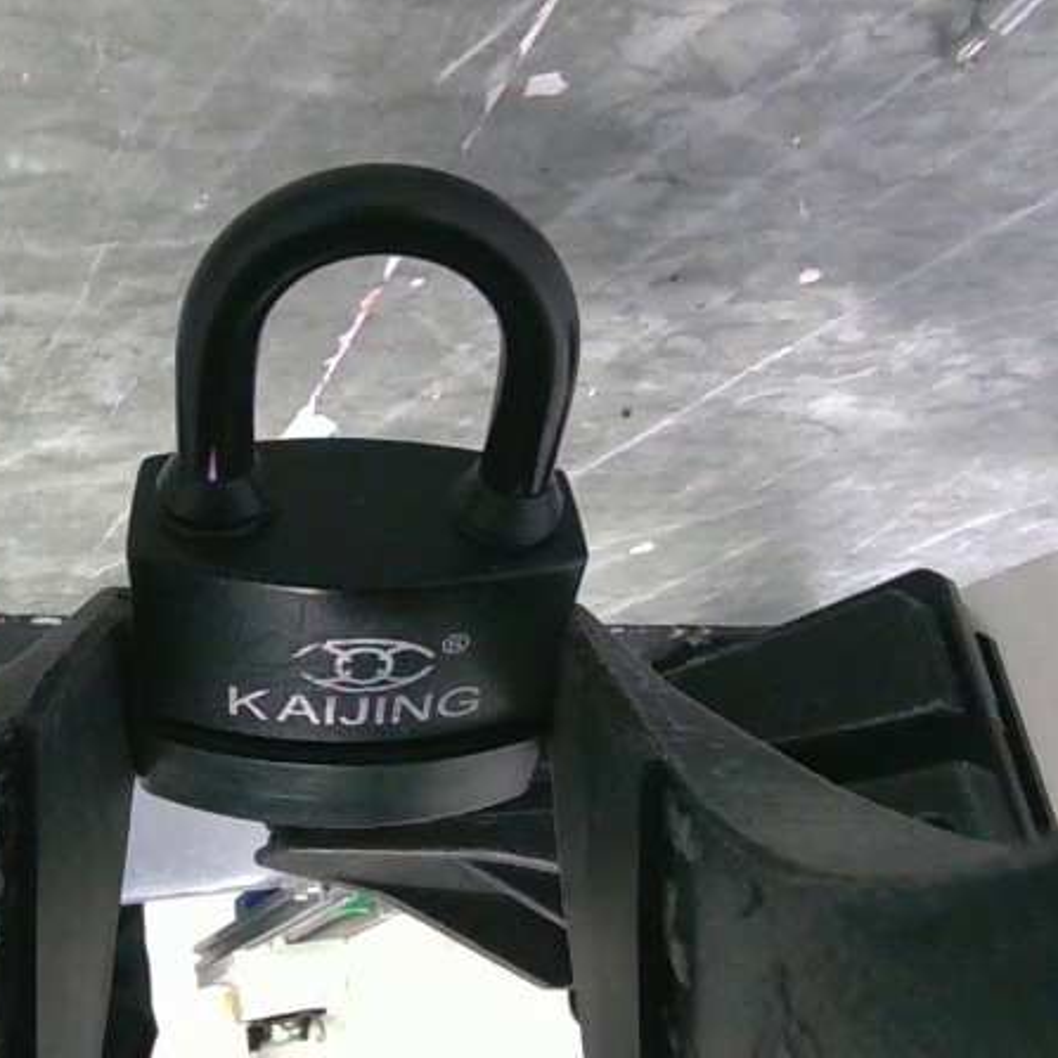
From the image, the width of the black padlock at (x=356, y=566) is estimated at 5.1 cm.
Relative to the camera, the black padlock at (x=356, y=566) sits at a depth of 11.3 cm.
